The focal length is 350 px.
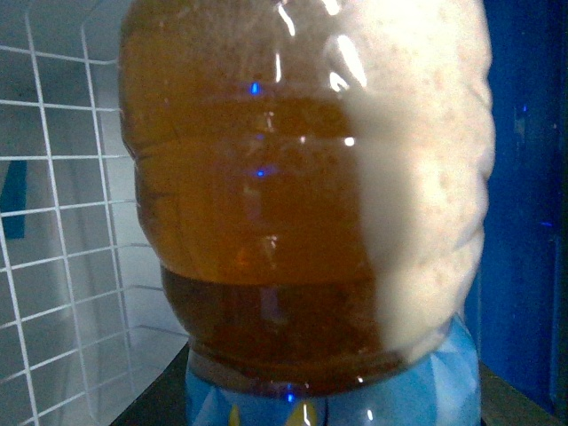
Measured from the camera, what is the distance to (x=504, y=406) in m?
0.066

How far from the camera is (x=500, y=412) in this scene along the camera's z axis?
2.58 inches
